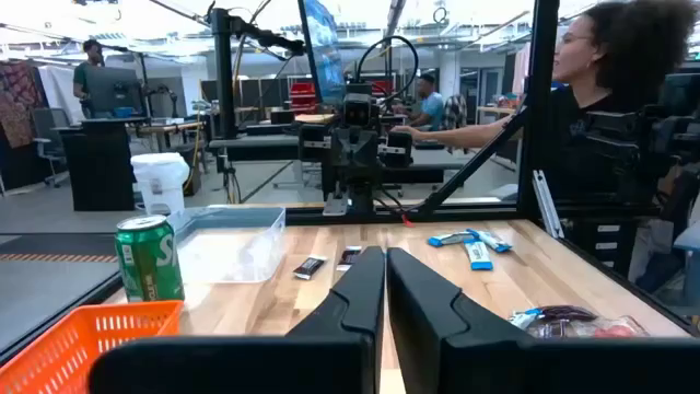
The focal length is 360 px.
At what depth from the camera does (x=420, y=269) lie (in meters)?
0.09

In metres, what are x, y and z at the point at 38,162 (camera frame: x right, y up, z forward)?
(-4.000, 0.480, 4.460)

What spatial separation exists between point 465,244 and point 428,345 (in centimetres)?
58.9

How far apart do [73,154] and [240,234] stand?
398.7cm

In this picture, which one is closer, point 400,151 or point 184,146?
point 400,151

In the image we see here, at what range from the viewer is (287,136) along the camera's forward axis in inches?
46.43

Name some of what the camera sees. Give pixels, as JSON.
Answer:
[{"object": "person", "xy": [582, 96]}]

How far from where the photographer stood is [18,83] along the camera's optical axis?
4.26 m

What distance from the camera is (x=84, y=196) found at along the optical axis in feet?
12.32

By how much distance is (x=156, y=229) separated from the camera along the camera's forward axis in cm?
42.5

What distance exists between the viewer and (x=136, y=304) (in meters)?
0.37

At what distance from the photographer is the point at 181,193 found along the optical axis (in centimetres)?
365.8

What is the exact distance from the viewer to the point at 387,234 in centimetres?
70.0

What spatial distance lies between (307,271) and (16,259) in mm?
3266

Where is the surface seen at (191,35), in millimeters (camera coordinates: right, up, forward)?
(-2018, 2061, 4401)

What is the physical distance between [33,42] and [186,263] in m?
5.63

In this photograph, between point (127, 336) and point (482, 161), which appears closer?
point (127, 336)

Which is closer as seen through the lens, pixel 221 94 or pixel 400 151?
pixel 400 151
